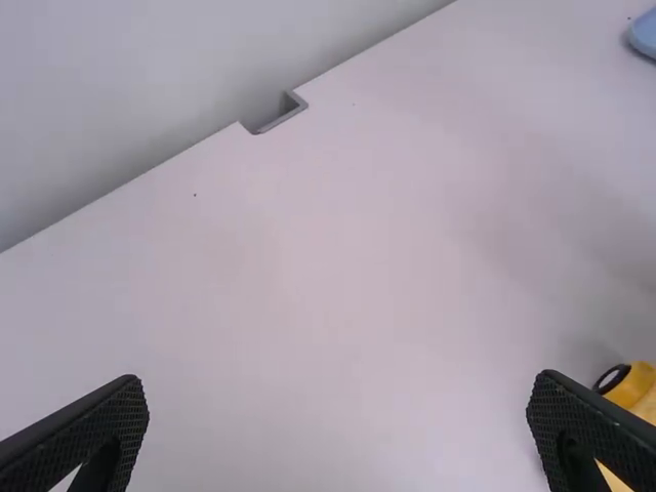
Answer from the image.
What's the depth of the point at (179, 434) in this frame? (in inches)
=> 9.7 inches or so.
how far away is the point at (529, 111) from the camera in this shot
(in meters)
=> Roughly 0.388 meters from the viewpoint.
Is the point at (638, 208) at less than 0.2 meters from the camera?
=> No.
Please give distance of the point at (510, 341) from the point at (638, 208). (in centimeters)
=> ~17.1 centimeters
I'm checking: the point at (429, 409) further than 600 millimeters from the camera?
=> No.
